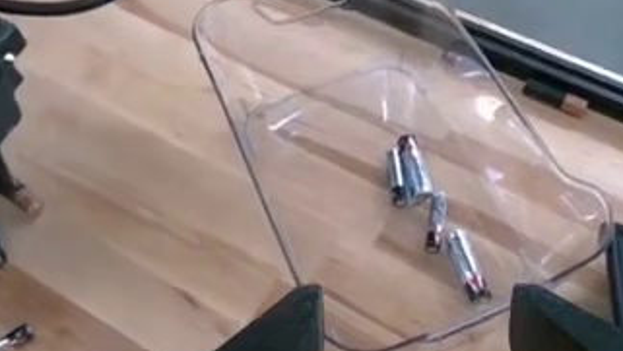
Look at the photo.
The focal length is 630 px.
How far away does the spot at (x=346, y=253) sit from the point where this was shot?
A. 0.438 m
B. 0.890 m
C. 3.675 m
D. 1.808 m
A
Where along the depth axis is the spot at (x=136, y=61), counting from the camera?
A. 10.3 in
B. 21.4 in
B
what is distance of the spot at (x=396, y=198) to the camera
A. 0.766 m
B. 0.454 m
B
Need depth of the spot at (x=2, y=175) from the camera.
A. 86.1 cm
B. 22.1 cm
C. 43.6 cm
C
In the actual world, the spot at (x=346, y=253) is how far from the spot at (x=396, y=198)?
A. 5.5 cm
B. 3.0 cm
A
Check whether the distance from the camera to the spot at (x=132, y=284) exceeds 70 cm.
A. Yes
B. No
B
